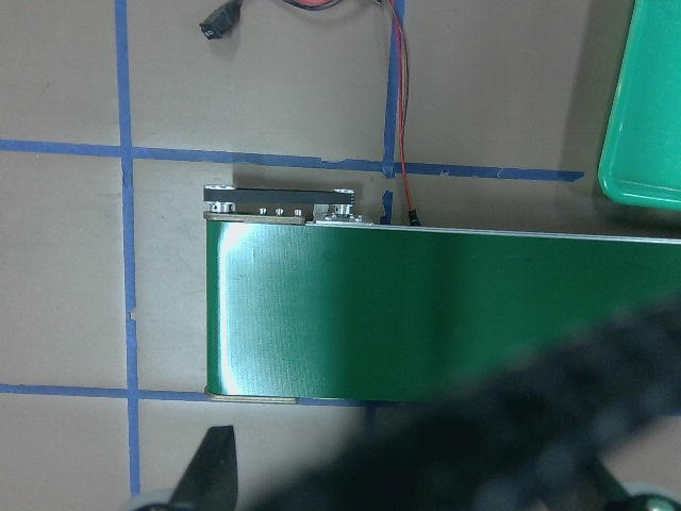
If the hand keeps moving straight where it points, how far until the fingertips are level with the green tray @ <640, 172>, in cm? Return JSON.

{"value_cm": 31.8}

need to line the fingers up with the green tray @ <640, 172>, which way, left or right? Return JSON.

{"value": "right"}

